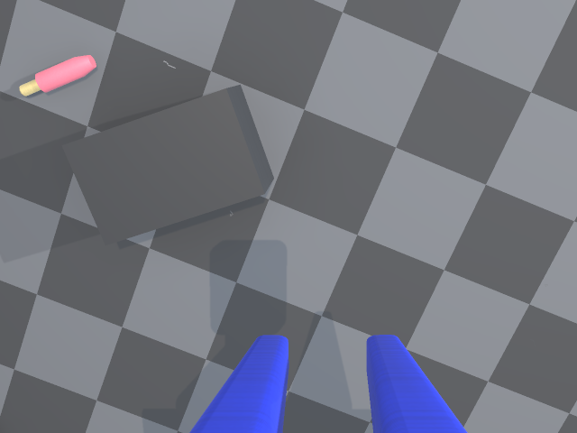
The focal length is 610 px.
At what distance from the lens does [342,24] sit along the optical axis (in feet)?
0.938

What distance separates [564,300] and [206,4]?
23.2 centimetres

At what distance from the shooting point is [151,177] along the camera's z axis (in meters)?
0.275

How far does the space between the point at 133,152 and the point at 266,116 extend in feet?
0.219

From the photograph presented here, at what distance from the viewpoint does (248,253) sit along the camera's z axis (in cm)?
31.9

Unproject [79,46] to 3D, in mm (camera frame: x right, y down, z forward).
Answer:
(-100, -82, 300)

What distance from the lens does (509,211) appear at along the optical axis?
0.301 m

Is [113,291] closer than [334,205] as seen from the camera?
No

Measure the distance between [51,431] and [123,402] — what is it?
0.157 feet

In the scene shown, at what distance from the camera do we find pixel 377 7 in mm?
282

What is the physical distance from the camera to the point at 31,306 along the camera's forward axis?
0.338m

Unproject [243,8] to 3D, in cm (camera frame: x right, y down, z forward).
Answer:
(-2.1, -9.8, 28.8)

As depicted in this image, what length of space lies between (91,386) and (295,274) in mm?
133

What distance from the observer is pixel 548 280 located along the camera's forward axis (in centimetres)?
30.8

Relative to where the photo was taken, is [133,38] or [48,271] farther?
[48,271]

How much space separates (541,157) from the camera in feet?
0.960

